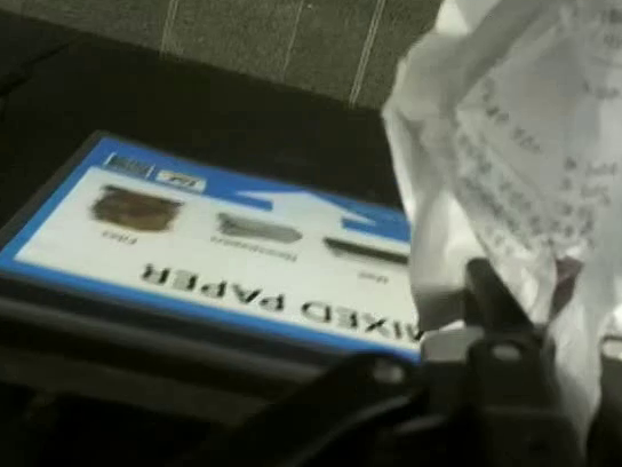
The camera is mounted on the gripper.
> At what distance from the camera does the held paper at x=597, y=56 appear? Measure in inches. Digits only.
5.5
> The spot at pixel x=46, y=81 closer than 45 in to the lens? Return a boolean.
true
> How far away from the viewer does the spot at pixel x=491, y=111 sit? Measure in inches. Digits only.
6.0
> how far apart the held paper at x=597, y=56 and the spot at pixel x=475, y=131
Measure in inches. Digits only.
1.0
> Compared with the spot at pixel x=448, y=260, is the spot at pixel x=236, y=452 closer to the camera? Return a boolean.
true
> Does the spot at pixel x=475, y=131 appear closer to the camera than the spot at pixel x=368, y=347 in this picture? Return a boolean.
true
